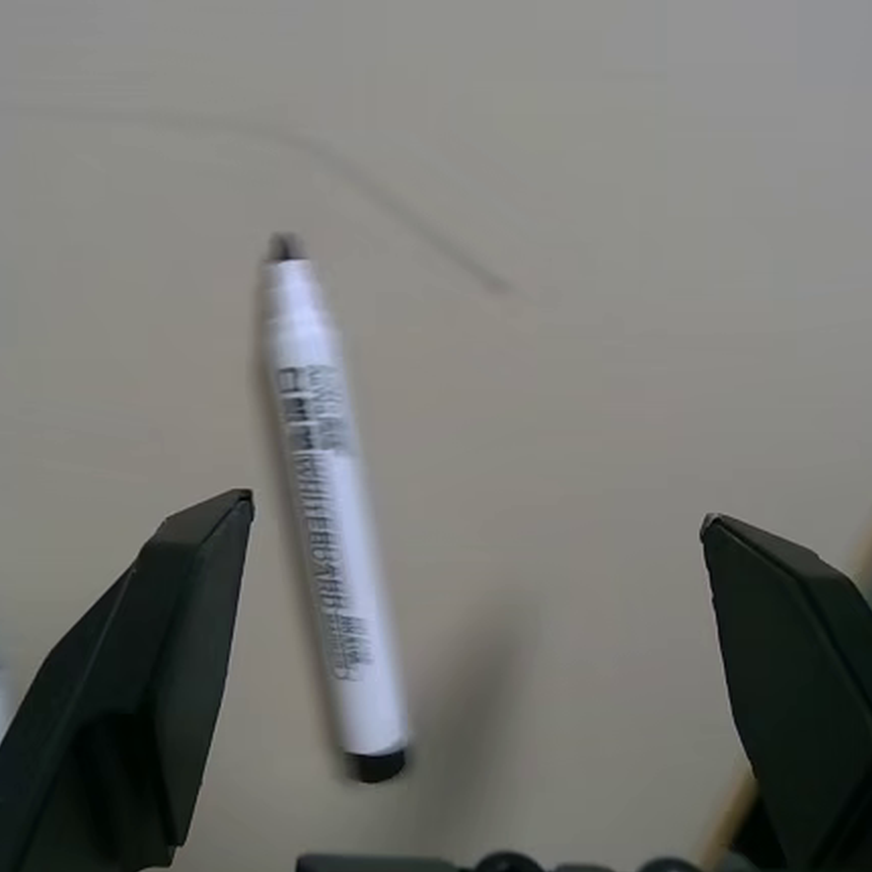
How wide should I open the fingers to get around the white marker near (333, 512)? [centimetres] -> ~1.7 cm
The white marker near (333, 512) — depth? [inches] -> ~7.6 in
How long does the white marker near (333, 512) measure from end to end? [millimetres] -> ~139 mm
